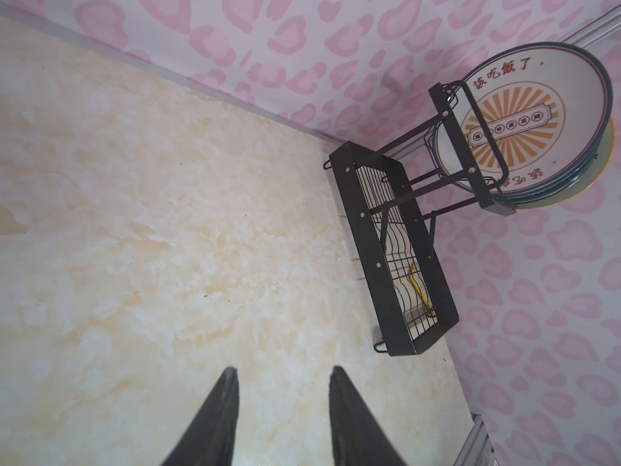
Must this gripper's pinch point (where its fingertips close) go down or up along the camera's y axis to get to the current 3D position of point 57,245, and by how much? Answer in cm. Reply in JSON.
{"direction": "up", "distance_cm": 4.0}

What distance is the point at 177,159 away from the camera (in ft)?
1.101

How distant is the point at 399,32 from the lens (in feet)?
1.581

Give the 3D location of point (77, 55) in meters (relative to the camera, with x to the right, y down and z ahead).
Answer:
(-0.279, -0.199, 0.282)

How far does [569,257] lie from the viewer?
0.659 metres

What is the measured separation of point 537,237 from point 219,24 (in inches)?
31.61

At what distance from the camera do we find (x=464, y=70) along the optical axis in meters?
0.631

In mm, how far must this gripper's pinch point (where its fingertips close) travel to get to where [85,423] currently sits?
225

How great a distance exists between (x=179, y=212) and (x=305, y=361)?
0.867 feet

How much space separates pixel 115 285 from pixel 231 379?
0.756 ft

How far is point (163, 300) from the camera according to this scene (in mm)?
268

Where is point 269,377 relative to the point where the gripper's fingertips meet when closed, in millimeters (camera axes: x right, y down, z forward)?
(-44, 124, 240)

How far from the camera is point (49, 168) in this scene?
230 mm

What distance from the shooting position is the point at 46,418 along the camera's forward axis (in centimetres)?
18.1

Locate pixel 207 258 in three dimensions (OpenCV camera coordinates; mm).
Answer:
(-133, 31, 322)

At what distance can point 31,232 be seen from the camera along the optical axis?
0.677 ft

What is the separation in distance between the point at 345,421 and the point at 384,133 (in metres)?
0.787

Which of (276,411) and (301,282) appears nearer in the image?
(276,411)

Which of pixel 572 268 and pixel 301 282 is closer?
pixel 301 282

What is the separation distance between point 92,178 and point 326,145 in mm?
486

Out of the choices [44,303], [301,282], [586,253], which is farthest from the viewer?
[586,253]

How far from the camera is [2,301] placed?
0.596 feet

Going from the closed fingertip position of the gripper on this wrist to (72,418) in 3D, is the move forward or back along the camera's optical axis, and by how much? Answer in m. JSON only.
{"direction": "forward", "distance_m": 0.098}

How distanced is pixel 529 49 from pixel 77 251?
0.622 metres

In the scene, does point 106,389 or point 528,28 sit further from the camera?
point 528,28

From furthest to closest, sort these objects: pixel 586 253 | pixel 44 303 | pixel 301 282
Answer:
1. pixel 586 253
2. pixel 301 282
3. pixel 44 303

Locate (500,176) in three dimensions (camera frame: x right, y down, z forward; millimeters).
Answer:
(277, -79, 420)
